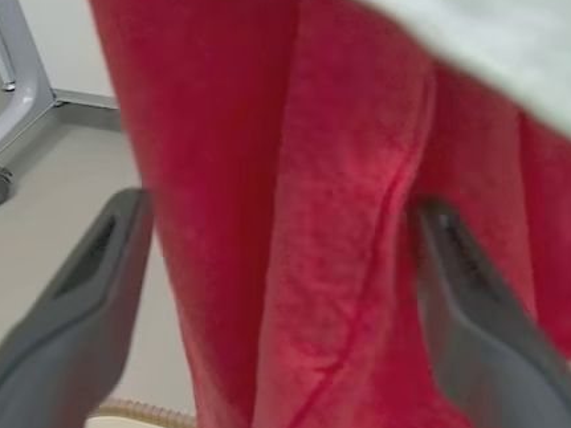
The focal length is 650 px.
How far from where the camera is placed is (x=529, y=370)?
2.93 inches

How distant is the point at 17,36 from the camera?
2.844 feet

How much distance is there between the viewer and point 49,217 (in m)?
0.845

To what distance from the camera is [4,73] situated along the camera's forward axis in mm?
1079

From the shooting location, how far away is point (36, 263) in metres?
0.788

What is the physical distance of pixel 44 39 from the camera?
87.0 centimetres

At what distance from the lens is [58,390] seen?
7.3 cm

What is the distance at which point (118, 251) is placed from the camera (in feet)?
0.296
